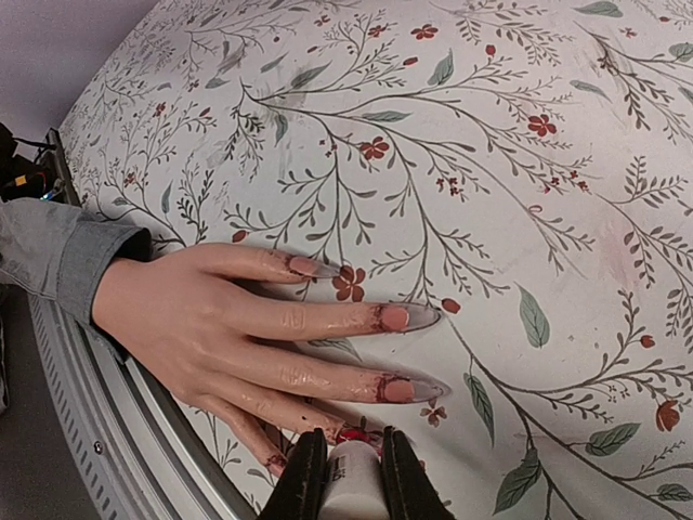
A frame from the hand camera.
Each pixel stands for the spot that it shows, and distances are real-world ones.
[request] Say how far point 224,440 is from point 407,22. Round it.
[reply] 28 cm
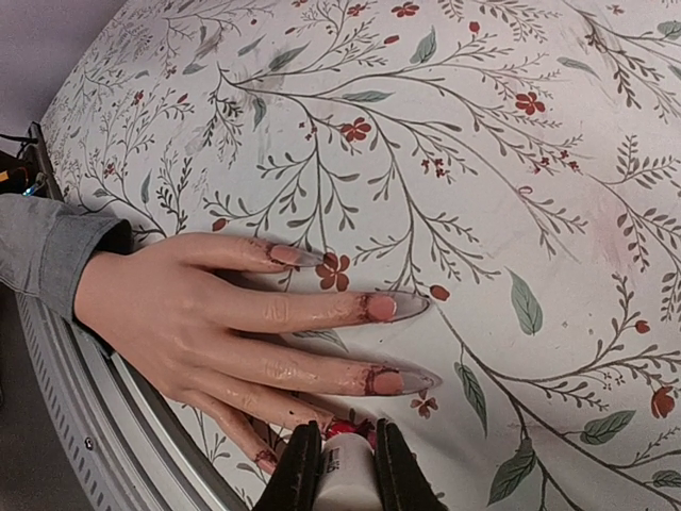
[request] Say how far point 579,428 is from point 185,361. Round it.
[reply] 17 cm
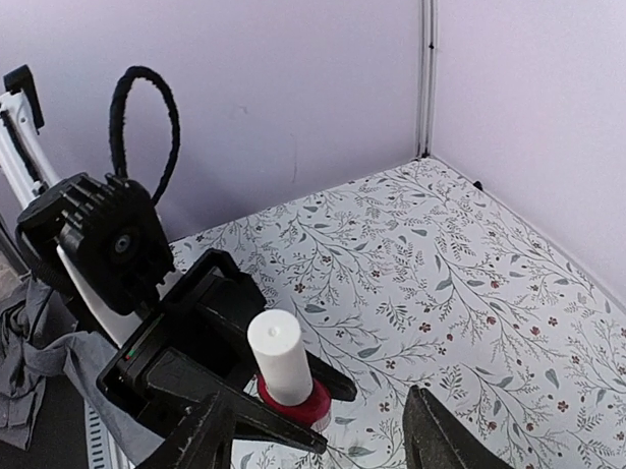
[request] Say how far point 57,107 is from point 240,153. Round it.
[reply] 39 cm
